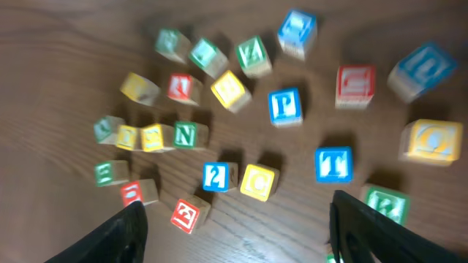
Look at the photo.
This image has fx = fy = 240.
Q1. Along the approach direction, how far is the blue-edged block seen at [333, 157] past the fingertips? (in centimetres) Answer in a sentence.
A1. Ignoring sideways offset, the blue-edged block seen at [333, 157] is ahead of the fingertips along the gripper's pointing direction by 11.4 cm.

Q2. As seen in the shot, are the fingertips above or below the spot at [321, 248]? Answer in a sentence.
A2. In the shot, the fingertips are above the spot at [321, 248].

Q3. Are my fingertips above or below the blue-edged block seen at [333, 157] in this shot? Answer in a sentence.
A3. In the shot, the fingertips are below the blue-edged block seen at [333, 157].

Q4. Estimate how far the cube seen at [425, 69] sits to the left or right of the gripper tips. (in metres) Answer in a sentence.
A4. Centering the tool tip on the cube seen at [425, 69] calls for a sideways translation of 0.161 m right.

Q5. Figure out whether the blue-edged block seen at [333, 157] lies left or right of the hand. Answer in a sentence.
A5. With respect to the fingers, the blue-edged block seen at [333, 157] is located on the right.

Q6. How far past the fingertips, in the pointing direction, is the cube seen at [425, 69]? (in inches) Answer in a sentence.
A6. Along the tool axis, the cube seen at [425, 69] sits beyond the tool tip by 5.1 in.

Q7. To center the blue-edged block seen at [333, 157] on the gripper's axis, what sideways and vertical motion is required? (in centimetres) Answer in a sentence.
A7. The alignment correction needed for the blue-edged block seen at [333, 157] in gripper coordinates is 9.2 cm right and 4.0 cm down.

